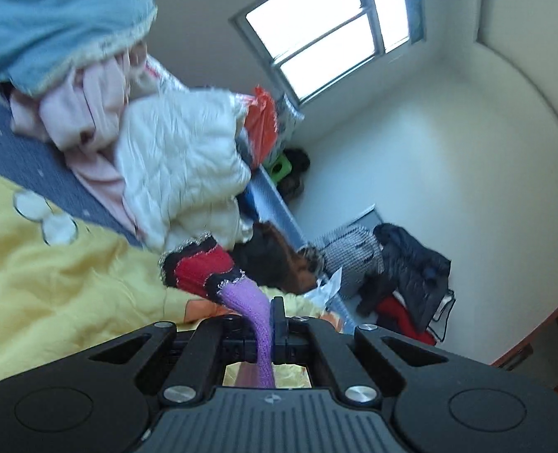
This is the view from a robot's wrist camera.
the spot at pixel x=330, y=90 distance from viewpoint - 2.51 m
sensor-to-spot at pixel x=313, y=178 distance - 2.97 m
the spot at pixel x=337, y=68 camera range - 2.33 m
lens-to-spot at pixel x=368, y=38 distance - 2.17 m
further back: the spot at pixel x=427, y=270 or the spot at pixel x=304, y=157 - the spot at pixel x=304, y=157
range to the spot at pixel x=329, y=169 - 2.94 m
